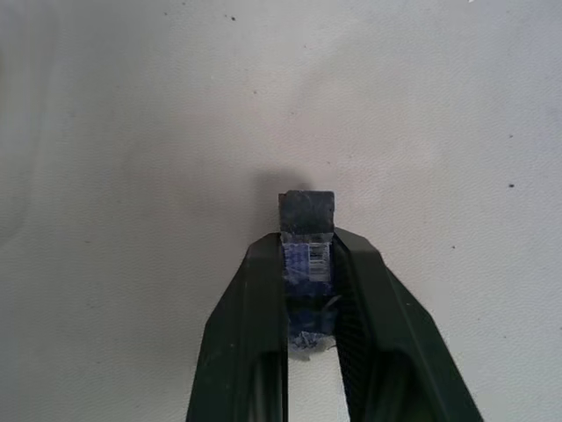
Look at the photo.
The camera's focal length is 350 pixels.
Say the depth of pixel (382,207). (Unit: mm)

108 millimeters, roughly.

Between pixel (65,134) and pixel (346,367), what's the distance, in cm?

Approximately 10.2 centimeters.

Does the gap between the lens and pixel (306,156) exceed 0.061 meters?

Yes.

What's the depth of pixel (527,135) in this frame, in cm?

11.3 centimeters, roughly.

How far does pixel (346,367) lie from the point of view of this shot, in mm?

Around 73 millimeters.

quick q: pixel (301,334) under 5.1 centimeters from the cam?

No.

